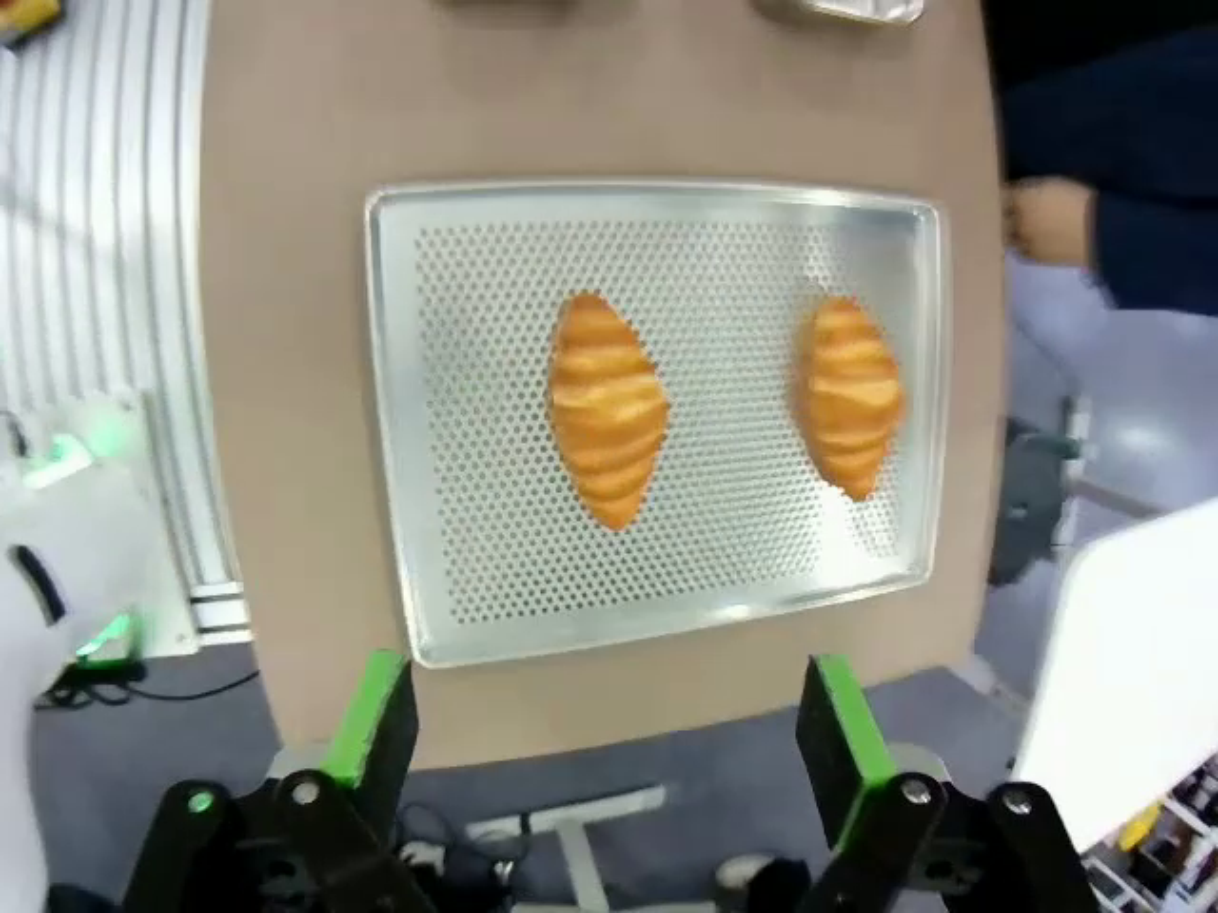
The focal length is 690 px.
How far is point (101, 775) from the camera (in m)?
1.290
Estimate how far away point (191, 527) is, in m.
0.521
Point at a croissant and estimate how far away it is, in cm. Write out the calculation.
Pixel: (606, 394)
Edges: (608, 305), (608, 525)
Apparent size = 525 - 305 = 220 px
Physical size ≈ 13.5 cm
Depth = focal length · physical size / apparent size = 690 · 13.5 / 220 = 42.3 cm
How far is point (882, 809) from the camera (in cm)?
8.6
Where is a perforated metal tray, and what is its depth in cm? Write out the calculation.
Pixel: (716, 267)
Edges: (649, 181), (683, 630)
Apparent size = √((683 - 649)² + (630 - 181)²) = 450 px
Physical size ≈ 30.9 cm
Depth = focal length · physical size / apparent size = 690 · 30.9 / 450 = 47.4 cm
